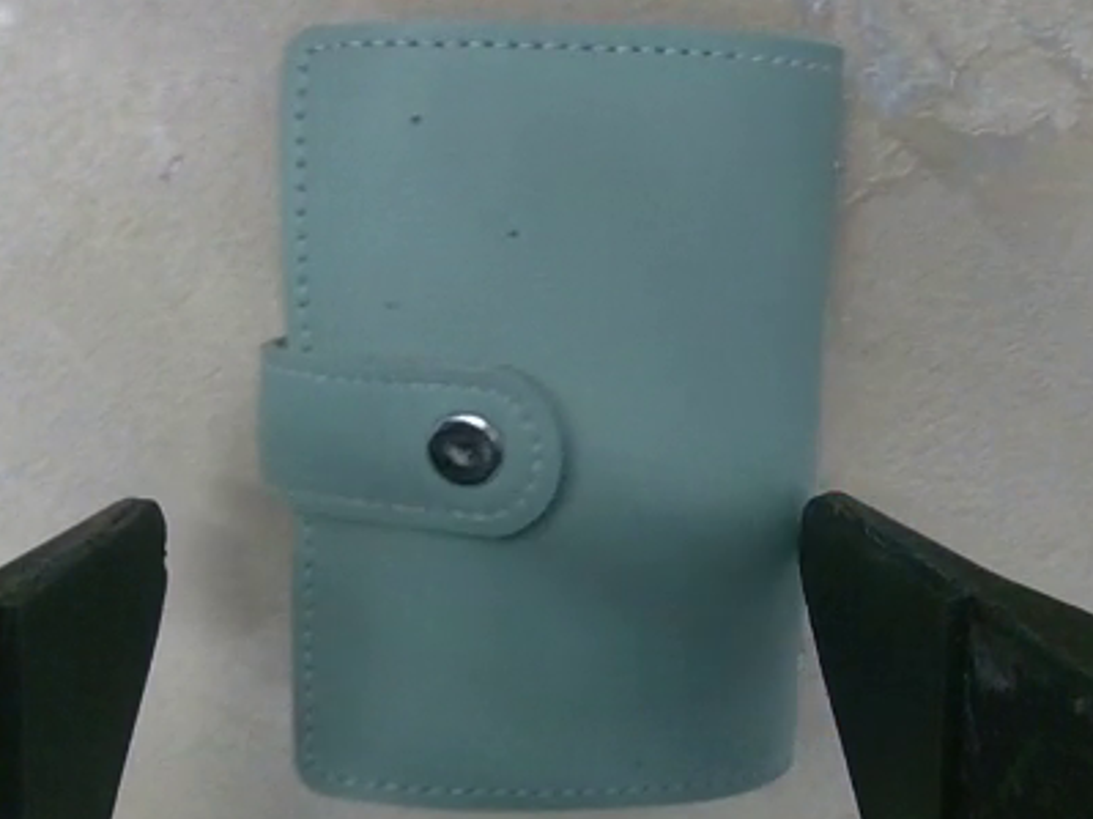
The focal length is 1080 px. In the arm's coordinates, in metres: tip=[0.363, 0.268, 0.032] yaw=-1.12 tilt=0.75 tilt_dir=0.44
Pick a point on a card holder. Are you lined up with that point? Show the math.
Card holder: at (543, 371)
Where the gripper would land if lowered straight down: (478, 514)
Error right in the image ~ 0.009 m
Error up in the image ~ 0.021 m
Image right, in the arm's axes = (cos(yaw), sin(yaw)) = (cos(-1.12), sin(-1.12)) = (0.436, -0.900)
Image up, in the arm's axes = (-sin(yaw), cos(yaw)) = (0.900, 0.436)
Move = error right * image right + error up * image up = 0.009 * (0.436, -0.900) + 0.021 * (0.900, 0.436) = (0.023, 0.001) m
Target = tip + move = (0.363, 0.268) + (0.023, 0.001) = (0.386, 0.269) m
Length of the move = sqrt(0.023**2 + 0.001**2) = 0.023 m
Lined up (within 0.02 m)? 0.023 >= 0.02, so no
